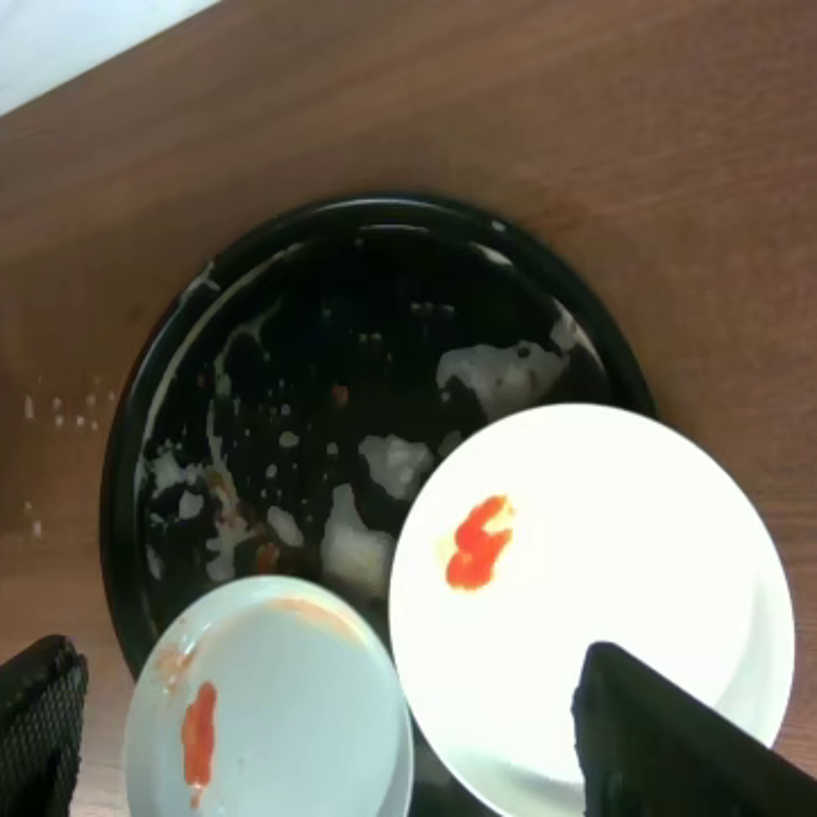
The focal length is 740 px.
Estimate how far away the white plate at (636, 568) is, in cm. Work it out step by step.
Actual size ≈ 18.0 cm
Opposite edges: (401, 669), (766, 532)
Size in the image = sqrt((766 - 401)^2 + (669 - 532)^2) = 390 px
Distance from the camera = focal length * actual size / size in the image = 740 * 18.0 / 390 = 34.2 cm
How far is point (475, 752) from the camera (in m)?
0.346
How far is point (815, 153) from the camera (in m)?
0.332
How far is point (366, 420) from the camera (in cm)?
43.3
